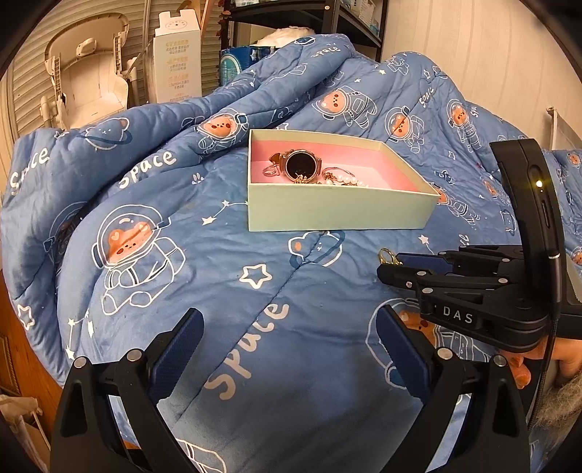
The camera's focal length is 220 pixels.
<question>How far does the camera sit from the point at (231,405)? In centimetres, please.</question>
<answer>Approx. 9.3 centimetres</answer>
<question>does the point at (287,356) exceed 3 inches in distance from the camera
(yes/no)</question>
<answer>Yes</answer>
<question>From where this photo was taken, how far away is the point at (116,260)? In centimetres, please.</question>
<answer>Approx. 14.2 centimetres</answer>
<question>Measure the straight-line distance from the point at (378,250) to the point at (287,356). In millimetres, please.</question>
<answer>Approx. 132 millimetres</answer>
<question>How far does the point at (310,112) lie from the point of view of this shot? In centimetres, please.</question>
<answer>Approx. 32.2 centimetres</answer>
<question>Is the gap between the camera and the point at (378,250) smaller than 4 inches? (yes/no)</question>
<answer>No</answer>
